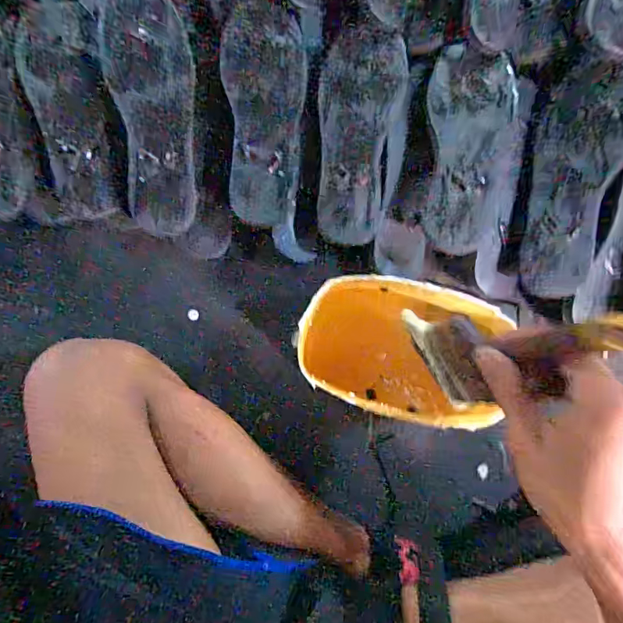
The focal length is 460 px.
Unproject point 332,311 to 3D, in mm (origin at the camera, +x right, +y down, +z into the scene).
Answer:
(20, 0, 457)

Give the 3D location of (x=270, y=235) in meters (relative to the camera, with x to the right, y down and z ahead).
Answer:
(-0.045, -0.083, 0.501)

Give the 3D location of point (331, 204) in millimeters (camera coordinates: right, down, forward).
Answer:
(20, -112, 487)

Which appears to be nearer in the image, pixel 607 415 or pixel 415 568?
pixel 607 415

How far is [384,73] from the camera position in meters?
0.506

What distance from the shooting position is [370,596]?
403mm

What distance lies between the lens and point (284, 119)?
19.46 inches

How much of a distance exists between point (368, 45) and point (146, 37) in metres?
0.237

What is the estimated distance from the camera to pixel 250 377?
49.6 centimetres

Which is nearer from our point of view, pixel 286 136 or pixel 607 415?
pixel 607 415

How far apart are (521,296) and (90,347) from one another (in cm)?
43.7

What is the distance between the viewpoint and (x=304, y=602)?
1.309 ft

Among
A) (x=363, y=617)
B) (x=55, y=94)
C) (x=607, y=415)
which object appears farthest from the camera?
(x=55, y=94)

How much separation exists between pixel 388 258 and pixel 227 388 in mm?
221

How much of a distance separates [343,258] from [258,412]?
0.189 m

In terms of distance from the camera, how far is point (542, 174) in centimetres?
50.0

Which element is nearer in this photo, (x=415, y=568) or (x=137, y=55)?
(x=415, y=568)

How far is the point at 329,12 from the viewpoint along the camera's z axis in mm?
509

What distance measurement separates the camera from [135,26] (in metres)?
0.497

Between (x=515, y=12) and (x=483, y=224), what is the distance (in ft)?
0.757

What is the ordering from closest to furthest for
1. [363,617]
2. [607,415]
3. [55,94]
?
[607,415], [363,617], [55,94]

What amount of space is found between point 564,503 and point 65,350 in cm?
41.0

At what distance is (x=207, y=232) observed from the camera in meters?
0.491
